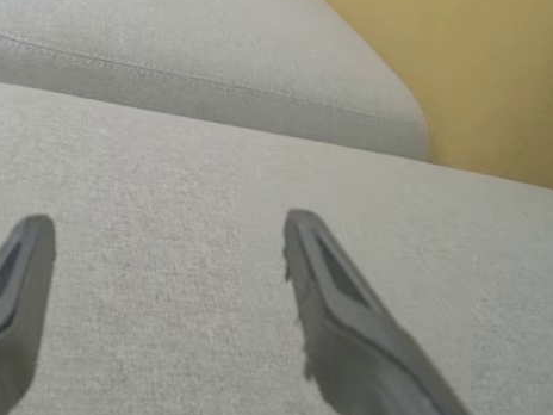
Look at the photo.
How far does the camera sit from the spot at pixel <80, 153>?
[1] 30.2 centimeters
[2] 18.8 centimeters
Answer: [1]
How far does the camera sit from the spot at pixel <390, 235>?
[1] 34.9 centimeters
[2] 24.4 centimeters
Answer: [1]
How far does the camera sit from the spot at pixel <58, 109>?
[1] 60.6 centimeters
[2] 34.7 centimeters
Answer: [2]
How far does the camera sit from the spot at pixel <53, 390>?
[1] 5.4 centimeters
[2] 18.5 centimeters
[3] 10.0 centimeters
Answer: [2]
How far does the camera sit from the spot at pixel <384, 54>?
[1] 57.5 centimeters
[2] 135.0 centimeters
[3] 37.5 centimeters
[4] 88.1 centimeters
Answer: [4]
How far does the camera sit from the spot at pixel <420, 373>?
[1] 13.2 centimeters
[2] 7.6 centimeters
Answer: [2]
